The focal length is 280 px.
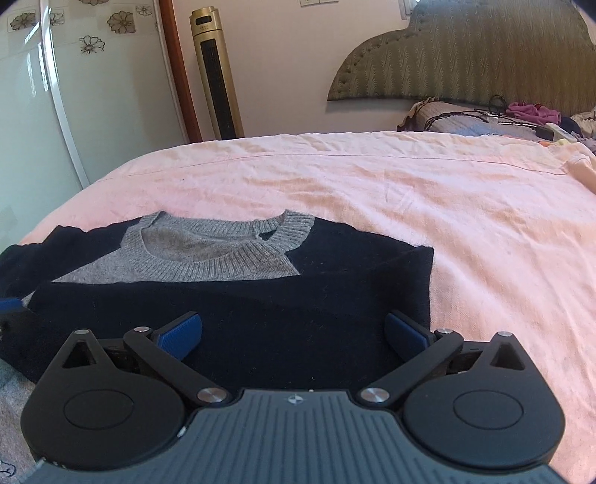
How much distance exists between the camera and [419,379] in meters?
0.061

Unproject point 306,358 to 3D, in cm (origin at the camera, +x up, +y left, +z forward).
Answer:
(-5.1, -0.6, 12.2)

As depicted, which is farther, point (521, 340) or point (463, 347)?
point (521, 340)

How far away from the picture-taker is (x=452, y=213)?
0.217 m

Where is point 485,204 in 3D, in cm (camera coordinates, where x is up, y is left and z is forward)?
(4.2, -18.2, 21.7)

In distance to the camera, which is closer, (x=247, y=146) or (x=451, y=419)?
(x=451, y=419)

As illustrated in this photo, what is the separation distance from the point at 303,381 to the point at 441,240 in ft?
0.487

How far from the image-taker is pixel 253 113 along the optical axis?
1234 millimetres

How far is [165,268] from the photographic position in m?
0.214

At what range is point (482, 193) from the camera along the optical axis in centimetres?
23.5

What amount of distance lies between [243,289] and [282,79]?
1.237 metres

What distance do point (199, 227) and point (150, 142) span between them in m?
1.114

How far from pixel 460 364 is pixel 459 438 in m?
0.044

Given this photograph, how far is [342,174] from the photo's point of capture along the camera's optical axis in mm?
314

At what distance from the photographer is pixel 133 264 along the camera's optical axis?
226 millimetres

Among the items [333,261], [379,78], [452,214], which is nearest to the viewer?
[333,261]

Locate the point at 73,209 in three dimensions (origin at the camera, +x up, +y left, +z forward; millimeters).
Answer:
(78, 432, 412)

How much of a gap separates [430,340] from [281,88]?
51.36 inches

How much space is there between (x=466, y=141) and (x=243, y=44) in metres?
1.143

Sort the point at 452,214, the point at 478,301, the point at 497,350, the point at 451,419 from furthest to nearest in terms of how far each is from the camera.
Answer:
the point at 452,214
the point at 478,301
the point at 497,350
the point at 451,419

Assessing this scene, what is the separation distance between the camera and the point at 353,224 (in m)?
0.227

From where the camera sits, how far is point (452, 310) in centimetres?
13.5

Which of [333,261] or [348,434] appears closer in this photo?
[348,434]
